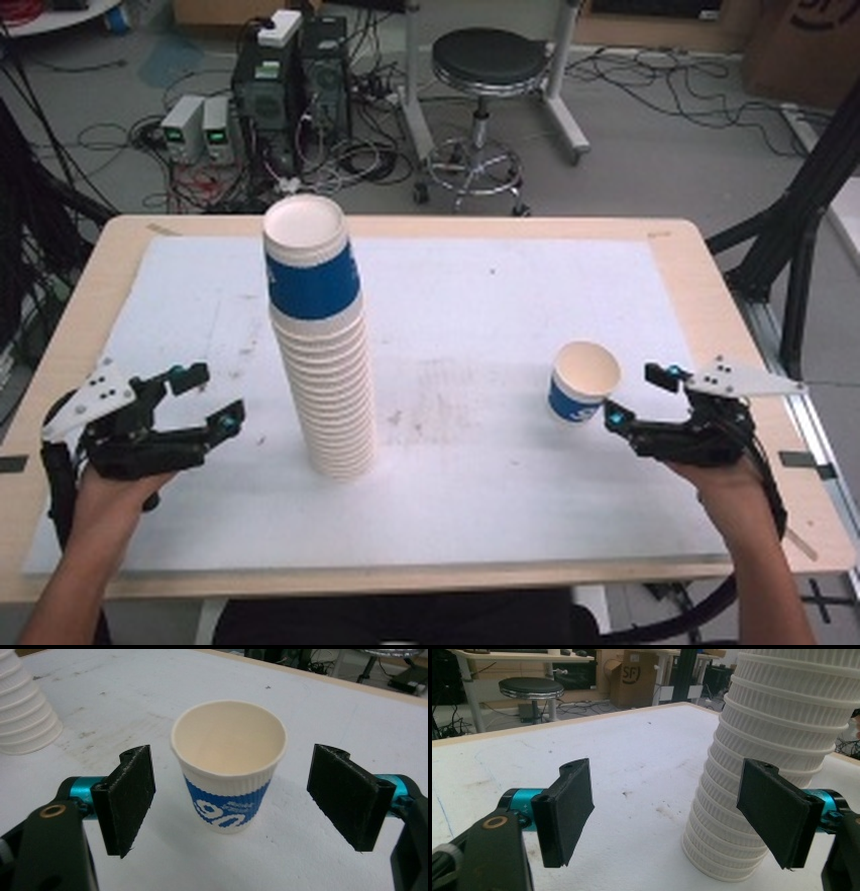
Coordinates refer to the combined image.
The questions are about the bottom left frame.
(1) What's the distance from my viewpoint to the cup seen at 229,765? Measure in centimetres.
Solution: 19.0
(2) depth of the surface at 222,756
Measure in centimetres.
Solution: 18.8
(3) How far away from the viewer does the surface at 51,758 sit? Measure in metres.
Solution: 0.265
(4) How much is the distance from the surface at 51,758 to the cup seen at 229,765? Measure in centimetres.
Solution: 22.4
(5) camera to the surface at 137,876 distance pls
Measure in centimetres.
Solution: 17.0
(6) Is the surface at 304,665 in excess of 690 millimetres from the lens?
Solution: yes
